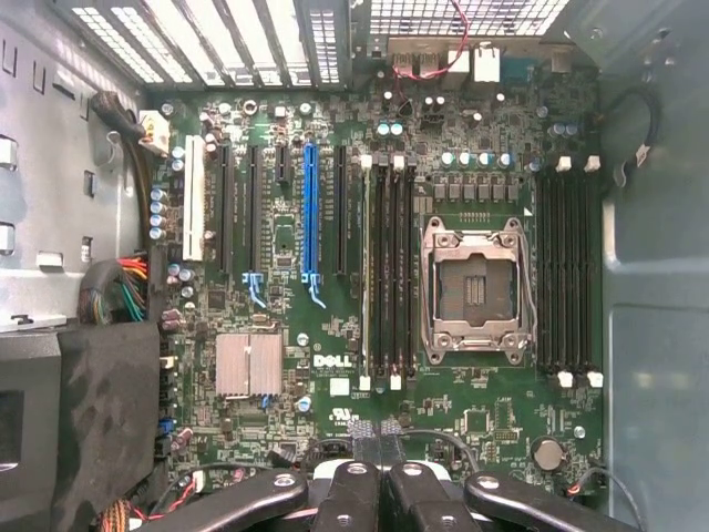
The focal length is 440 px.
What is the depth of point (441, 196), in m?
0.308
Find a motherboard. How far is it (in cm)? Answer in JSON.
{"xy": [380, 249], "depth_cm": 31.2}
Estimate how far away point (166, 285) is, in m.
0.308
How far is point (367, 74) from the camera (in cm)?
31.8
